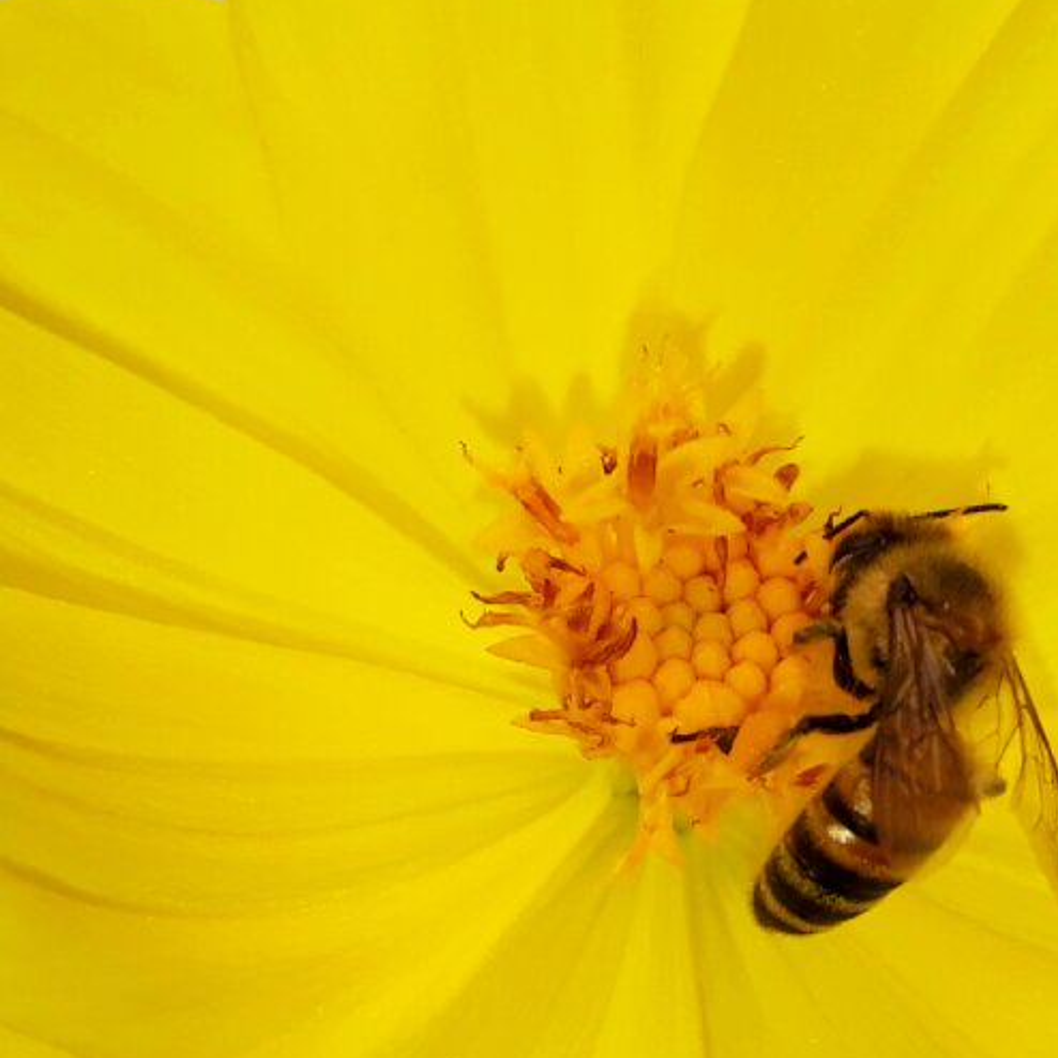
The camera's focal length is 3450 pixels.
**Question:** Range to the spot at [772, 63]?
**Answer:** 10 centimeters.

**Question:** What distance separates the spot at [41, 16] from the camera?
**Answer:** 10 centimeters.

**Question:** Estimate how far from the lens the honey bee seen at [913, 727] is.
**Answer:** 10 centimeters.

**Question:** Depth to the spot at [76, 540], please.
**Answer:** 10 centimeters.

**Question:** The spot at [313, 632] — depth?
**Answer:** 10 centimeters.

